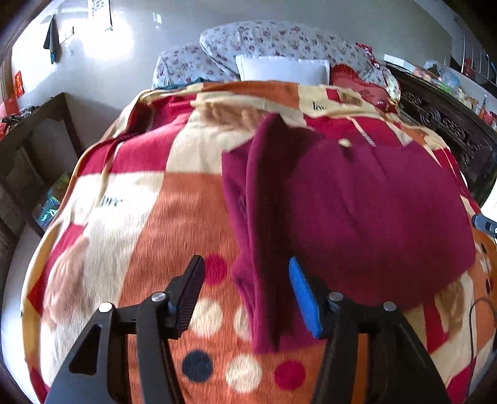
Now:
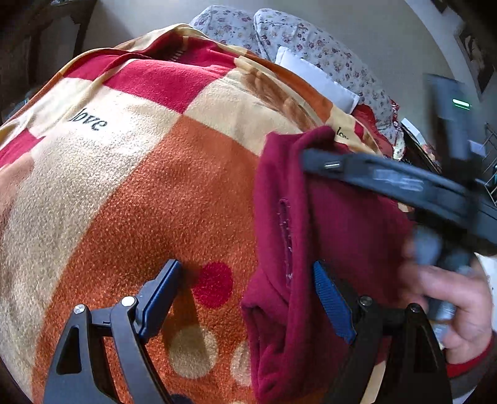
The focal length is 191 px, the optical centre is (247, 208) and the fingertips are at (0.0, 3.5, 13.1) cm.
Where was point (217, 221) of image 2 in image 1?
[207, 228]
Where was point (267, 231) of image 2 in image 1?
[235, 223]
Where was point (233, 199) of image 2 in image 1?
[214, 210]
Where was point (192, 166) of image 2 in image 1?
[181, 202]
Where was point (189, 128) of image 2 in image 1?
[172, 178]
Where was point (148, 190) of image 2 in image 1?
[158, 228]
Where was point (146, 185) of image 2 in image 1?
[157, 225]
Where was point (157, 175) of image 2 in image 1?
[161, 217]
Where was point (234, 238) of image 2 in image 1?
[221, 235]
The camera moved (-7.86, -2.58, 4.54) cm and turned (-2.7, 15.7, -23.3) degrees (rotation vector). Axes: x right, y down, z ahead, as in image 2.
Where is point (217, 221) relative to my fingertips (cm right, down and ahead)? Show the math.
Match in image 1: (207, 228)
Lens distortion: small
Without the rotation = (207, 228) rotated by (2.7, -15.7, 23.3) degrees = (146, 190)
Parallax in x = 146 − 217 = -71 px
Pixels from centre = 146 − 247 = -101 px
Depth = (focal length × move right − pixels from centre × move ahead) ÷ parallax = (191 × (-7.86) − (-101) × 4.54) ÷ (-71) = (-1501.26 − (-458.54)) ÷ (-71) = -1042.72 ÷ (-71) = 14.7 cm
Right of the camera = (x − centre x) × depth ÷ focal length = (217 − 247) × 14.7 ÷ 191 = -2.3 cm
Down from the camera = (y − centre y) × depth ÷ focal length = (221 − 208) × 14.7 ÷ 191 = 1.0 cm
Offset = (right, down, depth) − fingertips = (-2.3, 1.0, 14.7) − (0.0, 3.5, 13.1) = (-2.3, -2.5, 1.6) cm
If I closed now, would that point be between the fingertips? no
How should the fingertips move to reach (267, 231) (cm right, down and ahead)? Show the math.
Match in image 1: (235, 223)
Lens distortion: small
Without the rotation = (235, 223) rotated by (2.7, -15.7, 23.3) degrees = (178, 198)
Parallax in x = 178 − 267 = -89 px
Pixels from centre = 178 − 247 = -69 px
Depth = (focal length × move right − pixels from centre × move ahead) ÷ parallax = (191 × (-7.86) − (-69) × 4.54) ÷ (-89) = (-1501.26 − (-313.26)) ÷ (-89) = -1188 ÷ (-89) = 13.3 cm
Right of the camera = (x − centre x) × depth ÷ focal length = (267 − 247) × 13.3 ÷ 191 = 1.4 cm
Down from the camera = (y − centre y) × depth ÷ focal length = (231 − 208) × 13.3 ÷ 191 = 1.6 cm
Offset = (right, down, depth) − fingertips = (1.4, 1.6, 13.3) − (0.0, 3.5, 13.1) = (1.4, -1.9, 0.2) cm
If I closed now, would that point be between the fingertips? maybe
